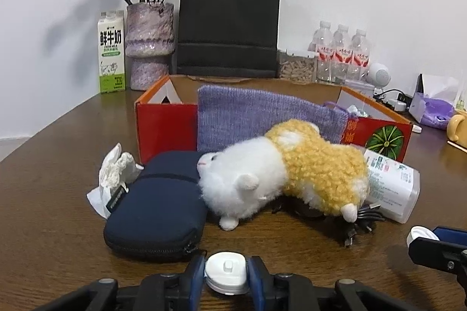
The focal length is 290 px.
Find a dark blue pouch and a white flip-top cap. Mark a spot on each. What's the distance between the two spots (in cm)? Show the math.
Dark blue pouch: pixel (157, 204), depth ≈ 19.9 cm
White flip-top cap: pixel (226, 273), depth ≈ 14.7 cm
Difference across the image ≈ 6.0 cm
Depth difference = 19.9 − 14.7 = 5.2 cm
Distance = √(difference across the image² + depth difference²) = √(6.0² + 5.2²) = 7.9 cm
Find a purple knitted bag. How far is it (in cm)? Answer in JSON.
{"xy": [259, 120], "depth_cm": 25.6}
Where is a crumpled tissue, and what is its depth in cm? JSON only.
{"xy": [115, 170], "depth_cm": 22.8}
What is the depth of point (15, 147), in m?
0.857
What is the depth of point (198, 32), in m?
0.635
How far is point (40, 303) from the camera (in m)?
0.144
